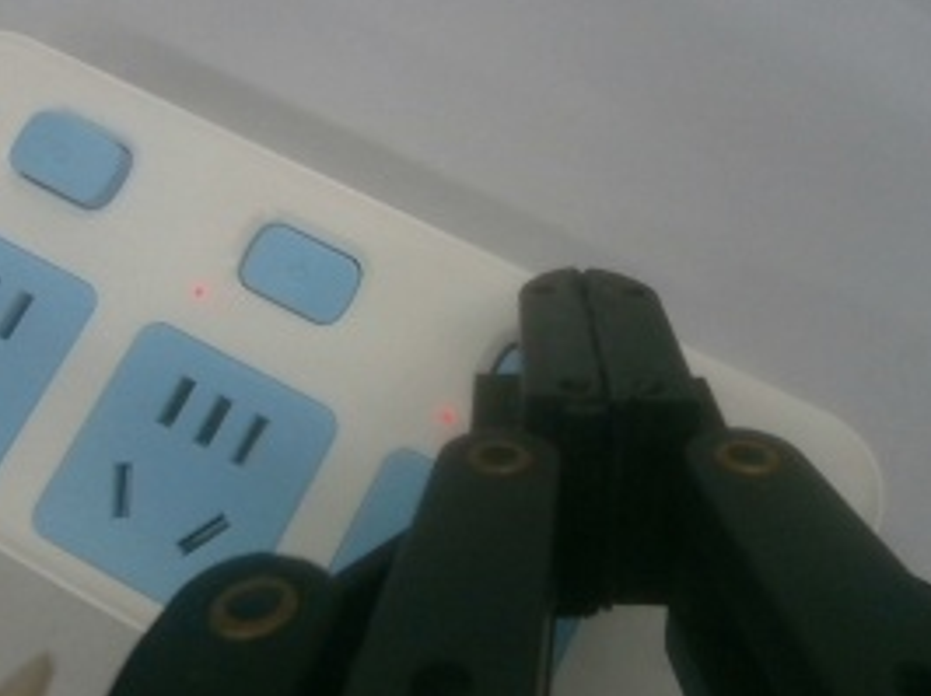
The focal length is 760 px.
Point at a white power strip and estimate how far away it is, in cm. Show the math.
Location: (120, 327)
Edge pixels: (23, 560), (228, 135)
Apparent span = sqrt((228 - 23)^2 + (560 - 135)^2) = 472 px
Real span: about 6.9 cm
Depth = focal length * real span / apparent span = 760 * 6.9 / 472 = 11.1 cm
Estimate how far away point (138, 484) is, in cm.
10.9
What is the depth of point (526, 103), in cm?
15.4
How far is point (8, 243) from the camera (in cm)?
11.7
